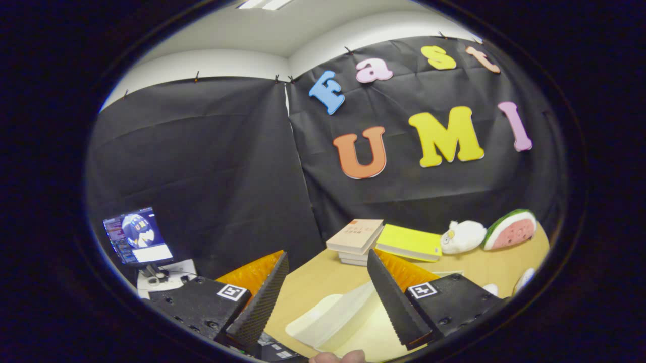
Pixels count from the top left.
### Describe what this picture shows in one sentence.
A fisheye view past two orange-and-black gripper jaws shows a table with books, a white plush toy and a watermelon-slice cushion, in front of black curtains with colourful letters spelling "Fast UMI".

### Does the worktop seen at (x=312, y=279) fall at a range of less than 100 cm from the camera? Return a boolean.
true

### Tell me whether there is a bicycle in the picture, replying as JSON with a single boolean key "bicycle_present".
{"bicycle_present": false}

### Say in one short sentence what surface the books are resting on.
They are on a light wood-coloured table.

